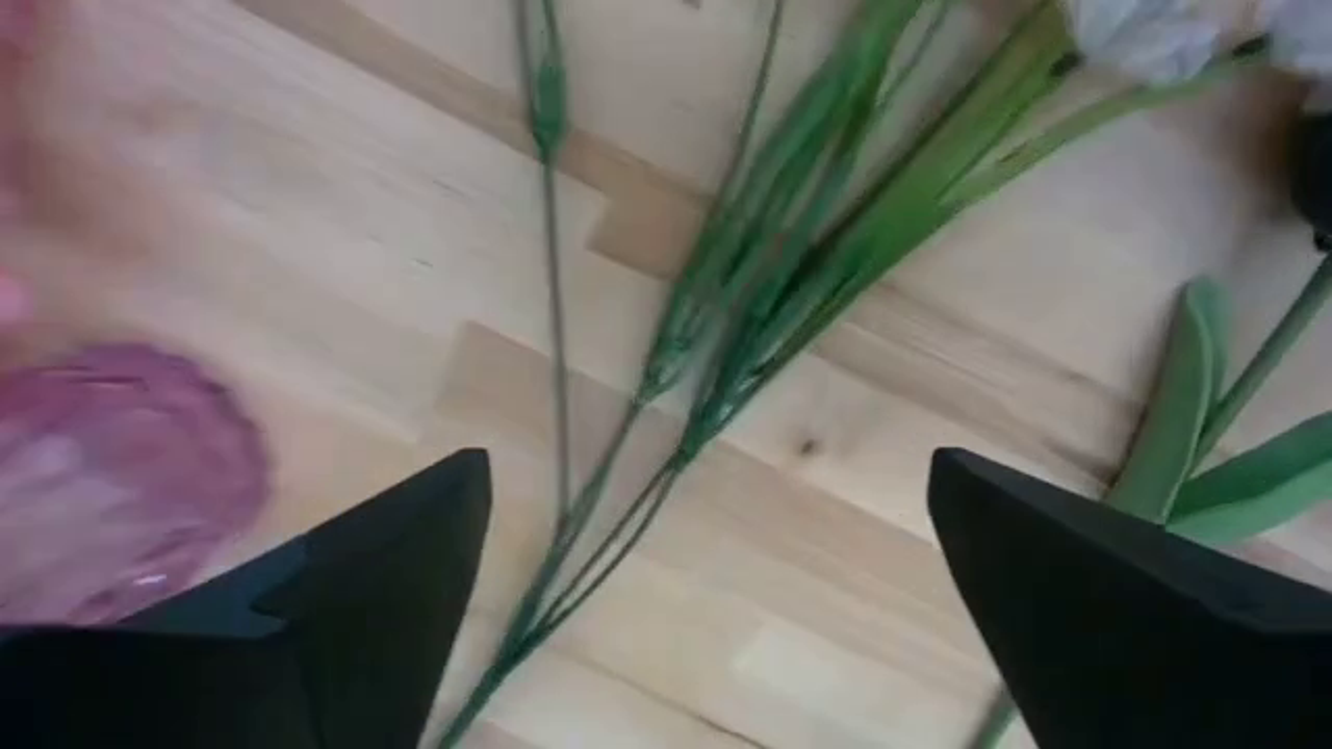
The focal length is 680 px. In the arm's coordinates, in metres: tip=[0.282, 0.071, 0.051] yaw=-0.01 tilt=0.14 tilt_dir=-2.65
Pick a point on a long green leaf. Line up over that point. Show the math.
Long green leaf: at (1270, 481)
Spot straight below the gripper: (736, 342)
Error right in the image ≈ 0.122 m
Error up in the image ≈ -0.024 m
Image right, in the arm's axes = (cos(yaw), sin(yaw)) = (cos(-0.01), sin(-0.01)) = (1.000, -0.010)
Image up, in the arm's axes = (-sin(yaw), cos(yaw)) = (0.010, 1.000)
Move = error right × image right + error up × image up = 0.122 × (1.000, -0.010) + (-0.024) × (0.010, 1.000) = (0.122, -0.025) m
Goal = tip + move = (0.282, 0.071) + (0.122, -0.025) = (0.404, 0.046) m
Distance to move = √(0.122² + (-0.025)²) = 0.125 m
Lined up before moving (within 0.02 m)? 0.125 ≥ 0.02, so no
